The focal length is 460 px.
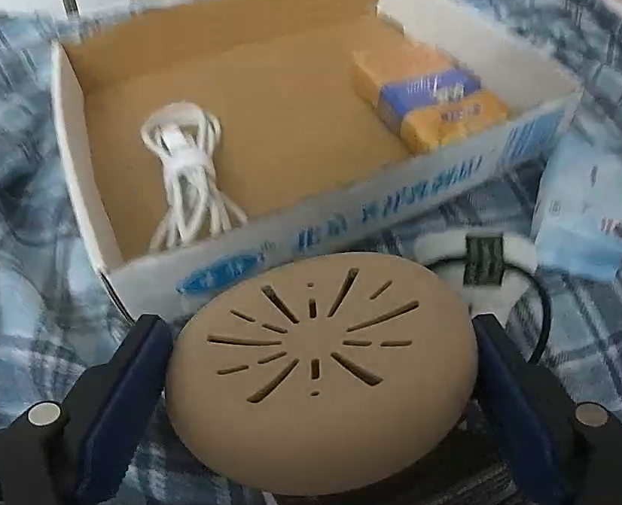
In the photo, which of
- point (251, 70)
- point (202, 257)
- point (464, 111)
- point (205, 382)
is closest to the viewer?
point (205, 382)

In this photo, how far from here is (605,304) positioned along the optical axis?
0.174m

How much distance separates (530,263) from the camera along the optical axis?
0.154 m

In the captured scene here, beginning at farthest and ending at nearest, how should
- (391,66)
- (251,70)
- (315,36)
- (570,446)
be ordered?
(315,36) > (251,70) > (391,66) > (570,446)

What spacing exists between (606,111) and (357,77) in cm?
17.5

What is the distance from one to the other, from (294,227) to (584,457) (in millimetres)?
114

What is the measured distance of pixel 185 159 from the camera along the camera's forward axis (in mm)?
192

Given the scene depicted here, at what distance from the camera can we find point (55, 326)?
150 mm

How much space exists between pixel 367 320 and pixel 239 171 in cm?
13.0

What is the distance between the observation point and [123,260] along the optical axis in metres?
0.178

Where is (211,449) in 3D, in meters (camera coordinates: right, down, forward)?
(-0.021, 0.042, 0.089)

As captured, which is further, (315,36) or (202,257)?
(315,36)

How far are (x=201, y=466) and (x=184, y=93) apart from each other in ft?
0.666

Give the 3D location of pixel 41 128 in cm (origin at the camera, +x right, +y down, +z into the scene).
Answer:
(-15.5, -6.6, 22.5)

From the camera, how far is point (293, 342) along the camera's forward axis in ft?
0.338

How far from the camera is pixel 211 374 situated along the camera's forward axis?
3.87 inches

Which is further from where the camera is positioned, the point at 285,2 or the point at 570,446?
the point at 285,2

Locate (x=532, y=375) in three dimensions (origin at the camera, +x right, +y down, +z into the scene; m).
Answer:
(0.045, 0.027, 0.086)

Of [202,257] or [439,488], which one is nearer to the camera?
[439,488]

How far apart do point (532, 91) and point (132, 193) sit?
22.1 centimetres

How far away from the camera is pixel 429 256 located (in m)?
0.164

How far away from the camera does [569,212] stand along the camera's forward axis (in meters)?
0.167
